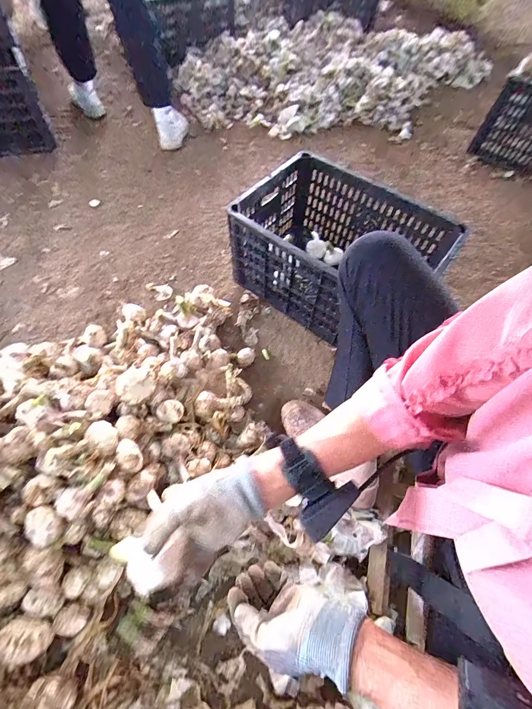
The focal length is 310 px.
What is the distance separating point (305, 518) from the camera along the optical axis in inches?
12.12

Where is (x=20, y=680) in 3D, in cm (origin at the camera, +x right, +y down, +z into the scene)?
(-33.6, 44.6, 41.9)

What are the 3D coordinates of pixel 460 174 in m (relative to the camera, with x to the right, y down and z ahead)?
(0.722, -0.669, 1.136)

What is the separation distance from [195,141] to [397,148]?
0.852 meters

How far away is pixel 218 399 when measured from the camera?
24.94 inches

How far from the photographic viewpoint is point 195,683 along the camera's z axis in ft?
1.569

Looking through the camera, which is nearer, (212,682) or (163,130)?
(212,682)

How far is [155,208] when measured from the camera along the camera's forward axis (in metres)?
1.040

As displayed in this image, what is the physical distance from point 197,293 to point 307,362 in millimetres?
321

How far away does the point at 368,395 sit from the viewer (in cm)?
32.6

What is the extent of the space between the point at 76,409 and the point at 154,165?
1.031 m

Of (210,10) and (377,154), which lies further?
(210,10)

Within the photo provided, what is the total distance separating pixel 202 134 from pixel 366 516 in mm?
1484

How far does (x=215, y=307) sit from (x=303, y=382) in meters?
0.279

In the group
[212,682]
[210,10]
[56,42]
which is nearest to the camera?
[212,682]

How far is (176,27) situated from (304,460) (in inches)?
90.64

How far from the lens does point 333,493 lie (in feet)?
1.052

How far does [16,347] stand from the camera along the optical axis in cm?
67.5

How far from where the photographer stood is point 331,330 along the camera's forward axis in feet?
2.376

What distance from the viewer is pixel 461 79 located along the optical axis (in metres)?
1.588

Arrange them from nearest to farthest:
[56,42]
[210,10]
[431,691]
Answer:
1. [431,691]
2. [56,42]
3. [210,10]

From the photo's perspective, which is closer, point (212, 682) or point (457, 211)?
point (212, 682)

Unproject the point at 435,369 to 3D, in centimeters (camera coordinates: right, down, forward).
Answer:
(14.3, 1.3, 25.9)
